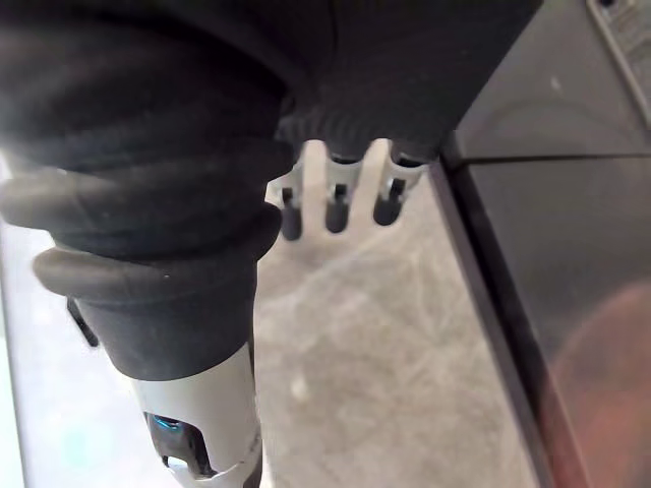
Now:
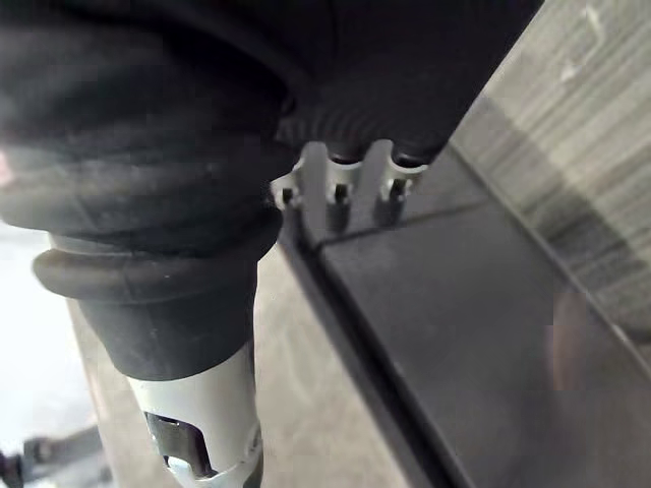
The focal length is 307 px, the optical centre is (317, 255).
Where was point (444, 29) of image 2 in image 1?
on the gripper
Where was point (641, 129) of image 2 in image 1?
out of view
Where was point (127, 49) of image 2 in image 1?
on the gripper
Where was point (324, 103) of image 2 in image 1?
on the gripper
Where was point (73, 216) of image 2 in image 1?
on the gripper
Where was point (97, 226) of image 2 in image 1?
on the gripper
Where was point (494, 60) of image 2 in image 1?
on the gripper
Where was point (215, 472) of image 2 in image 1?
on the gripper
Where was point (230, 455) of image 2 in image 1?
on the gripper
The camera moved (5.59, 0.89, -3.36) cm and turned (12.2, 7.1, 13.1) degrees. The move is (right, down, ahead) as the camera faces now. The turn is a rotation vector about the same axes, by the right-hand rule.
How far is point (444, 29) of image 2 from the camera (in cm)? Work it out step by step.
Match in image 1: it moves with the camera, so can't triangulate
Estimated depth ≈ 5.8 cm
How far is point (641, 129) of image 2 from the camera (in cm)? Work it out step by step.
Match in image 1: out of view, so can't triangulate
Estimated depth ≈ 50.3 cm
